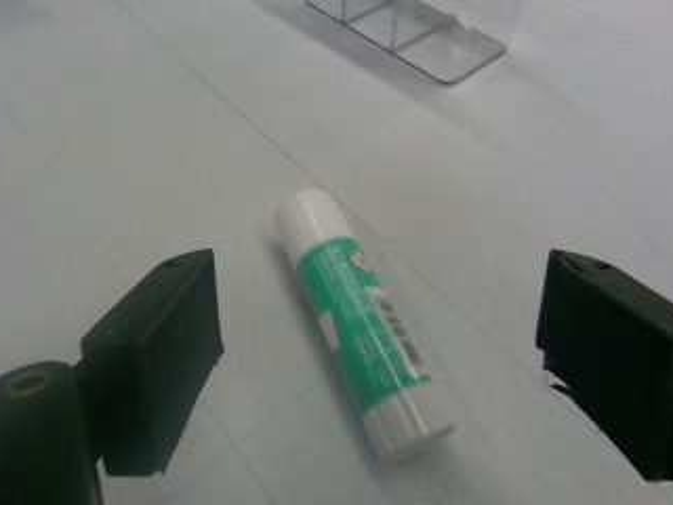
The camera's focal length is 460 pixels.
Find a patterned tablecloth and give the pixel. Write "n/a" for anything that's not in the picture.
n/a

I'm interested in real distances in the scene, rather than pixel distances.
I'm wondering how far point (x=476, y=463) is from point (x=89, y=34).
It's about 0.311 meters.

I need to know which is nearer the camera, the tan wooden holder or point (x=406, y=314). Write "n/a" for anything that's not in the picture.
n/a

